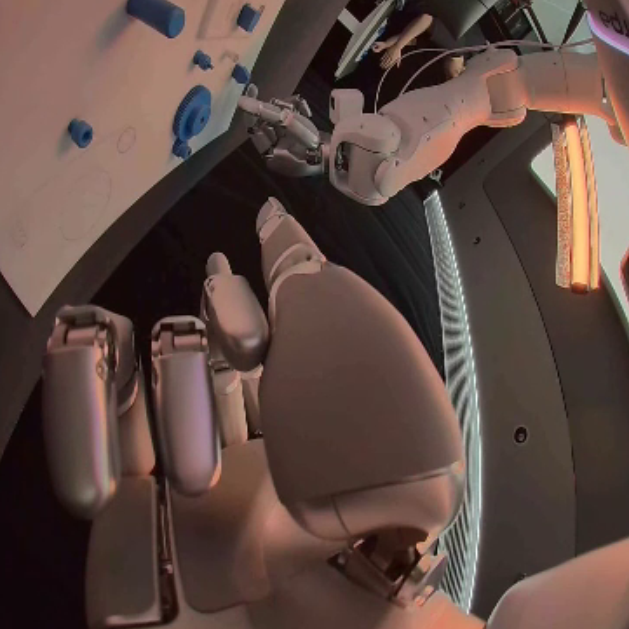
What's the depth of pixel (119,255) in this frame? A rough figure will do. Close to 25 centimeters.
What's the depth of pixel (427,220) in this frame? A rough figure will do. Close to 240 centimeters.
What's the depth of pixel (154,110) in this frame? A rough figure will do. Close to 15 centimeters.
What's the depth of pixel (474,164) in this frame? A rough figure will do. Close to 215 centimeters.
